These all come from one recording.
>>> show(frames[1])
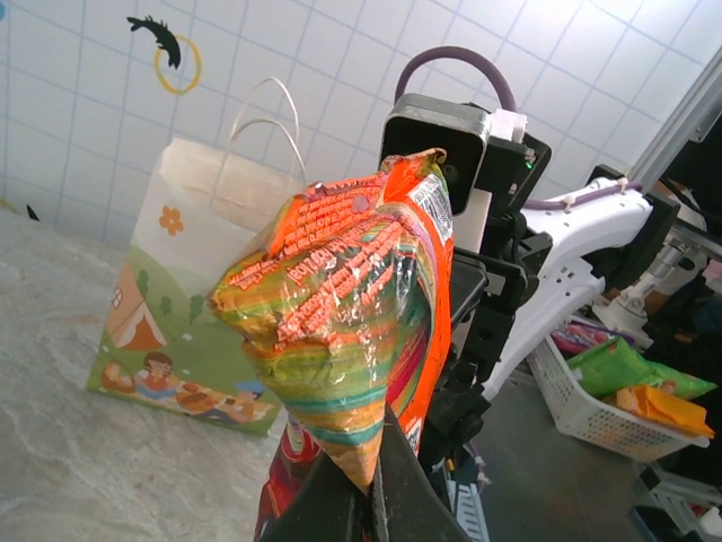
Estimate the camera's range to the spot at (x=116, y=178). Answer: Approximately 72.7 centimeters.
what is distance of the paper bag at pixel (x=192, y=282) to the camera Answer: 39.1 centimeters or so.
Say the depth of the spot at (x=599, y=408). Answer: The camera is 70.8 centimeters from the spot at (x=599, y=408).
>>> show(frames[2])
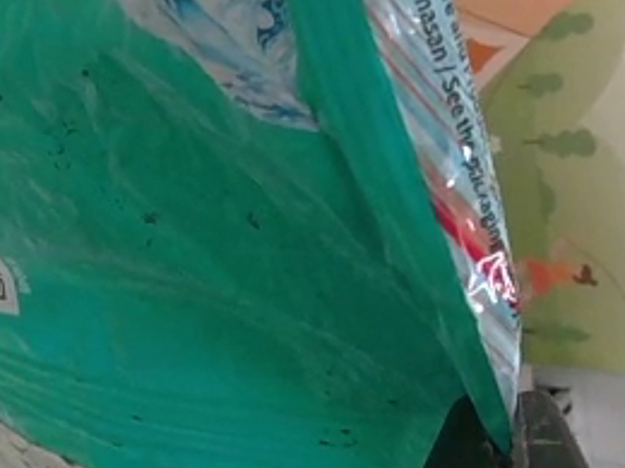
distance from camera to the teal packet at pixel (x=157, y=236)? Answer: It's 11.9 centimeters away.
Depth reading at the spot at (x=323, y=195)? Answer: Its depth is about 9.5 centimeters.
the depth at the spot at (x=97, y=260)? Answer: Estimated at 13.0 centimeters.
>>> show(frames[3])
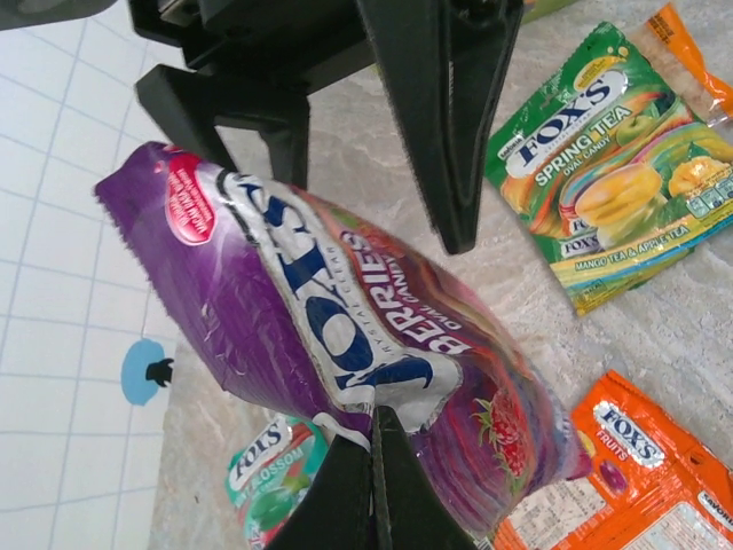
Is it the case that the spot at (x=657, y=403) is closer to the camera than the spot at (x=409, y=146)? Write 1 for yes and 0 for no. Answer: 0
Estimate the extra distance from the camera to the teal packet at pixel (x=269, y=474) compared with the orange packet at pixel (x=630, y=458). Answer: 16.0 centimeters behind.
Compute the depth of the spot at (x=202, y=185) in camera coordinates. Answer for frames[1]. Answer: The camera is 49.9 centimeters from the spot at (x=202, y=185).
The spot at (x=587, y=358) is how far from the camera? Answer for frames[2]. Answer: That's 44.6 centimeters.
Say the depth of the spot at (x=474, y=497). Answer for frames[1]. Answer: Approximately 57.7 centimeters.
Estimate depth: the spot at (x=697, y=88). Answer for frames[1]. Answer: It's 68.8 centimeters away.
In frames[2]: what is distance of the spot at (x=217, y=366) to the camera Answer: It's 12.3 centimeters away.
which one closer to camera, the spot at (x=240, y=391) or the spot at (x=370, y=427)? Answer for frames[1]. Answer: The spot at (x=370, y=427), it seems.
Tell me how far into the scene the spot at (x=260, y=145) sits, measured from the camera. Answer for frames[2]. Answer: Around 9.8 centimeters.
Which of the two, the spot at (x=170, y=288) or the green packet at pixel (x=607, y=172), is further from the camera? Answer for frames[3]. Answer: My answer is the green packet at pixel (x=607, y=172).
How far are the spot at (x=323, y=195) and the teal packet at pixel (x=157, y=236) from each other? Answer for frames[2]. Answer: About 3.1 centimeters.
